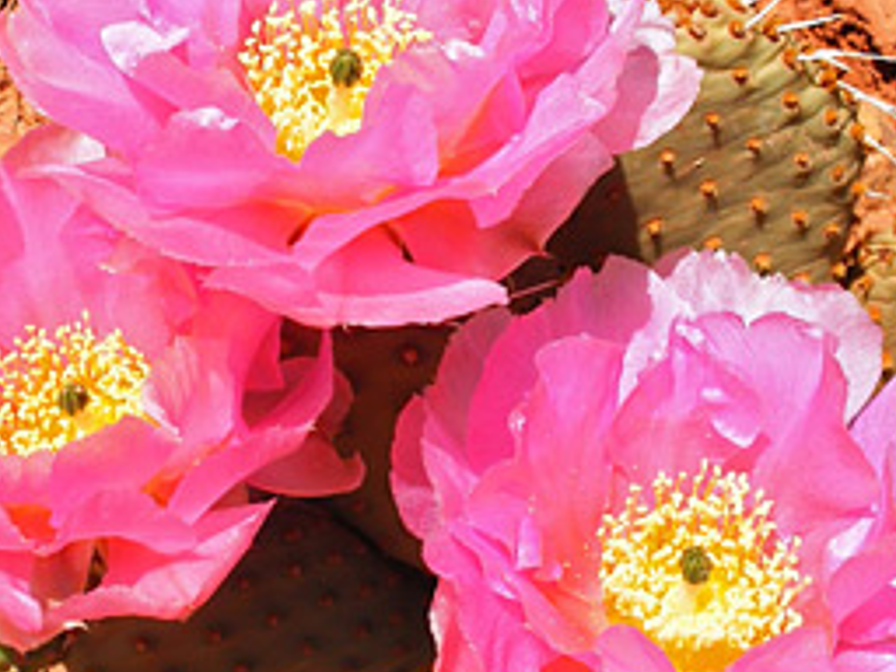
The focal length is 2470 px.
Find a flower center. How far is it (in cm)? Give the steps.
Pixel: (701, 572)
Endpoints: (628, 495), (768, 638)
Size in pixels = √((768 − 628)² + (638 − 495)²) = 200 px
True size ≈ 1.8 cm
Distance = focal length × true size / size in pixels = 2470 × 1.8 / 200 = 22.2 cm
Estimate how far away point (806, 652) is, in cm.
21.1
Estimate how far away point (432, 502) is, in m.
0.217
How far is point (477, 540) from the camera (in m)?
0.212
